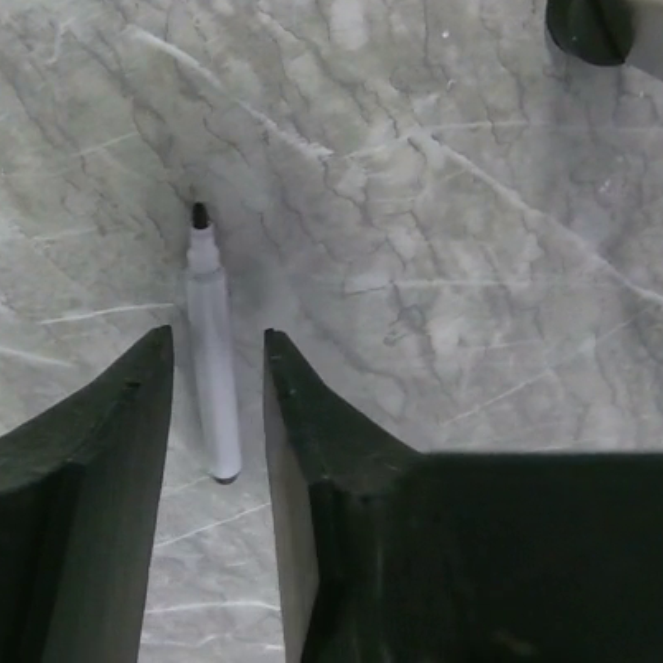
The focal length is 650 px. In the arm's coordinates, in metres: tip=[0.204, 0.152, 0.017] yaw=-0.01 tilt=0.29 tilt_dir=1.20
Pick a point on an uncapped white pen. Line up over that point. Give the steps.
Uncapped white pen: pixel (206, 317)
Going straight down, the gripper lands at: (213, 327)
Gap right in the picture ≈ -0.001 m
Gap up in the picture ≈ 0.003 m
Picture right, in the arm's axes = (cos(yaw), sin(yaw)) = (cos(-0.01), sin(-0.01)) = (1.000, -0.010)
Picture up, in the arm's axes = (-sin(yaw), cos(yaw)) = (0.010, 1.000)
Move = gap right × picture right + gap up × picture up = -0.001 × (1.000, -0.010) + 0.003 × (0.010, 1.000) = (-0.001, 0.003) m
Goal = tip + move = (0.204, 0.152) + (-0.001, 0.003) = (0.203, 0.155) m
Distance to move = √((-0.001)² + 0.003²) = 0.003 m
Lined up before moving (within 0.02 m)? 0.003 < 0.02, so yes
